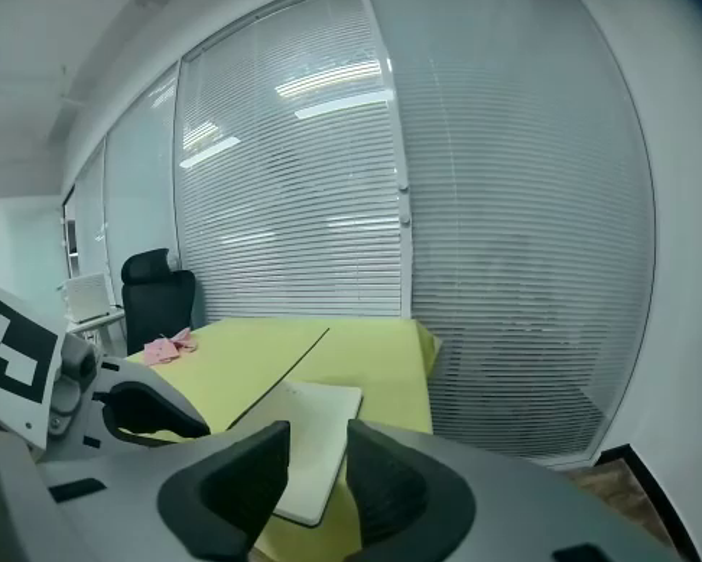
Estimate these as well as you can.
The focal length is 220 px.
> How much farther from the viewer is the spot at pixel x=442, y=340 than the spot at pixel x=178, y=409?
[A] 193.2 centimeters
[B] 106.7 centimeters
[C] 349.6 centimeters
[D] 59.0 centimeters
[D]
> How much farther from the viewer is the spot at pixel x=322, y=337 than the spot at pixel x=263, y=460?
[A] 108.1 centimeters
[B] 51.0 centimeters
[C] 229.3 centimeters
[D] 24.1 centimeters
[B]
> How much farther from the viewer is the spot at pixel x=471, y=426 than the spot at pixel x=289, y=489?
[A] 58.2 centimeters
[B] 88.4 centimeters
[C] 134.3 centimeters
[A]
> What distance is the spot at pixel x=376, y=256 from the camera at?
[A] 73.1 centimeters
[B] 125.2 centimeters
[A]
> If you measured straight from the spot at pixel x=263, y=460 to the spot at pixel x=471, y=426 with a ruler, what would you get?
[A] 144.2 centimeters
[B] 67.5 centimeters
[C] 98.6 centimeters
[C]
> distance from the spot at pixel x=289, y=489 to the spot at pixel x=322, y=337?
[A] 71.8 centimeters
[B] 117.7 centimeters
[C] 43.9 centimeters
[C]
